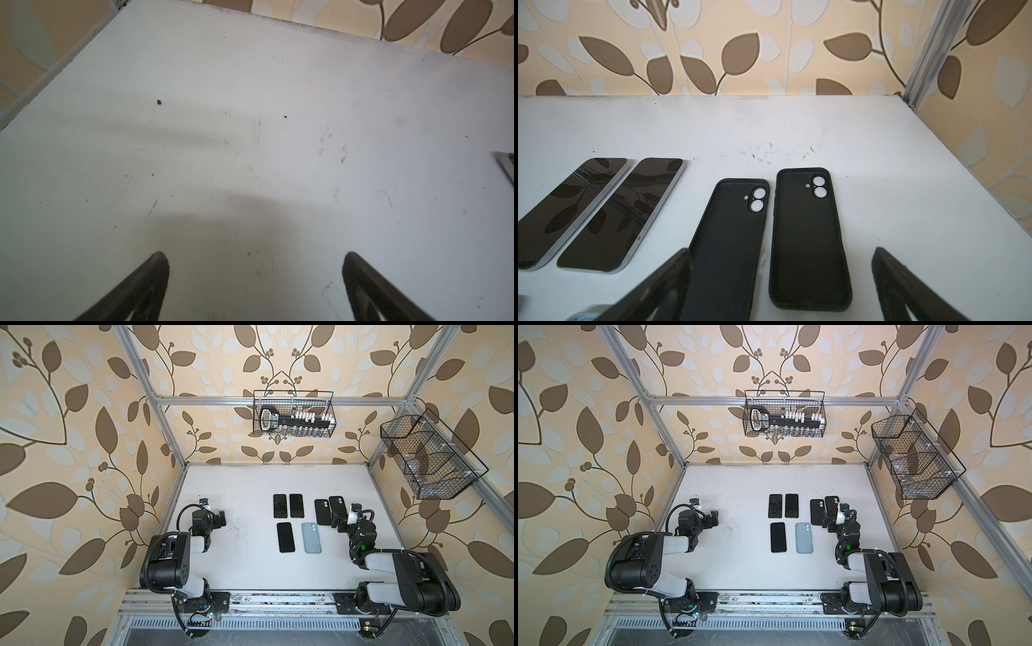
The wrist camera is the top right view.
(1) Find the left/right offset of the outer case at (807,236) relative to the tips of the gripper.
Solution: 30 mm to the right.
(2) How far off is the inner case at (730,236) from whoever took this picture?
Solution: 198 mm.
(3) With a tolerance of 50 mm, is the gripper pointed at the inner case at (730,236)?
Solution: No.
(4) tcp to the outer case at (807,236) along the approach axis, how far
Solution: 75 mm.
